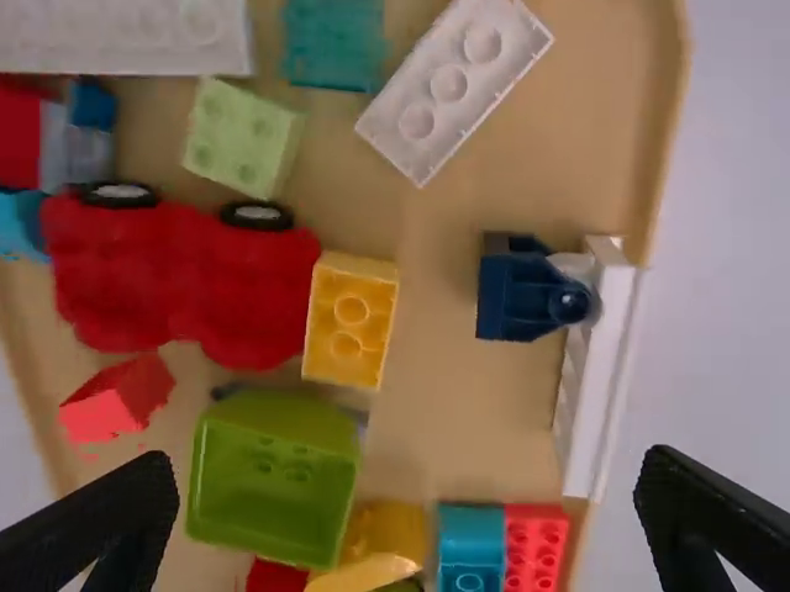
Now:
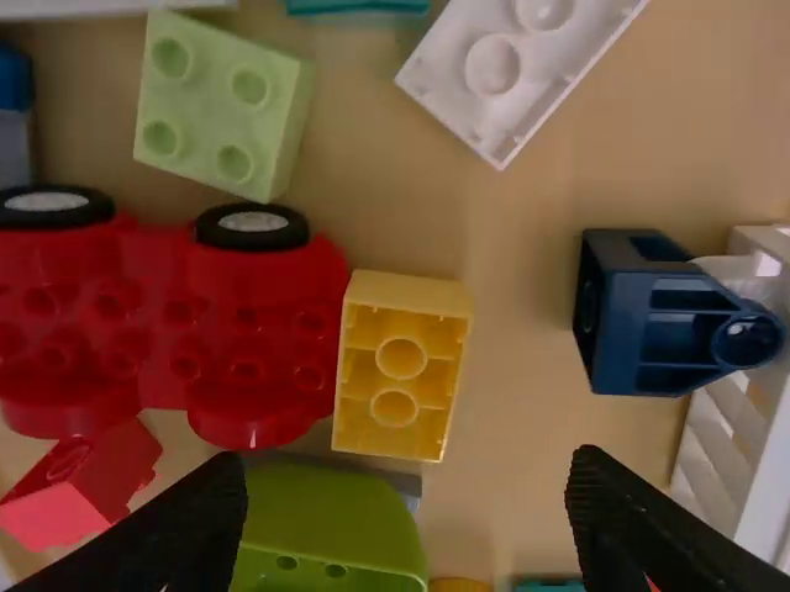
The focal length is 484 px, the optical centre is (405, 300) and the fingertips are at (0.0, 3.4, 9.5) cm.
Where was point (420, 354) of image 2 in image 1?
[364, 309]
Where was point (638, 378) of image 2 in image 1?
[504, 327]
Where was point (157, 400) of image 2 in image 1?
[181, 334]
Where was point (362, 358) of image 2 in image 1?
[326, 313]
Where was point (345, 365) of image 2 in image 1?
[313, 314]
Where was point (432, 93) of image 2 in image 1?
[378, 136]
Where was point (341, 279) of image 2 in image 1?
[313, 255]
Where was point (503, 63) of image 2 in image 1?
[423, 120]
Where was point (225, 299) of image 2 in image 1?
[234, 262]
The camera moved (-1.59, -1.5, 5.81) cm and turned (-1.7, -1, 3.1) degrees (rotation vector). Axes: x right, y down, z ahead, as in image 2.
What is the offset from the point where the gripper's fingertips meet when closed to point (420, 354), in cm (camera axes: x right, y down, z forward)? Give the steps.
Same point in image 1: (364, 309)
Lens distortion: small
With the camera's turn undone = (364, 309) rotated by (1.7, 1, -3.1) degrees = (373, 297)
Shift in y = 297 - 354 = -57 px
Pixels from centre = 297 - 300 = -3 px
Depth = (focal length * move down - pixels from centre * move ahead) / shift = (484 * (-1.5) - (-3) * 5.81) / (-57) = (-726 - (-17.43)) / (-57) = -708.57 / (-57) = 12.4 cm
Right of the camera = (x - centre x) * depth / focal length = (420 - 405) * 12.4 / 484 = 0.4 cm
Down from the camera = (y - centre y) * depth / focal length = (354 - 300) * 12.4 / 484 = 1.4 cm
Offset = (right, down, depth) - fingertips = (0.4, 1.4, 12.4) - (0.0, 3.4, 9.5) = (0.4, -2.0, 2.9) cm
Would closing now pinch that exact spot? no
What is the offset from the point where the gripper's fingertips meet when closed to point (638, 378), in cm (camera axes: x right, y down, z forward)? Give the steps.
Same point in image 1: (504, 327)
Lens distortion: small
With the camera's turn undone = (504, 327) rotated by (1.7, 1, -3.1) degrees = (514, 307)
Shift in x = 514 - 638 = -124 px
Pixels from centre = 514 - 405 = 109 px
Depth = (focal length * move right - pixels from centre * move ahead) / shift = (484 * (-1.59) - 109 * 5.81) / (-124) = (-769.56 - 633.29) / (-124) = -1402.85 / (-124) = 11.3 cm
Right of the camera = (x - centre x) * depth / focal length = (638 - 405) * 11.3 / 484 = 5.4 cm
Down from the camera = (y - centre y) * depth / focal length = (378 - 300) * 11.3 / 484 = 1.8 cm
Offset = (right, down, depth) - fingertips = (5.4, 1.8, 11.3) - (0.0, 3.4, 9.5) = (5.4, -1.6, 1.8) cm
Would closing now pinch that exact spot? no
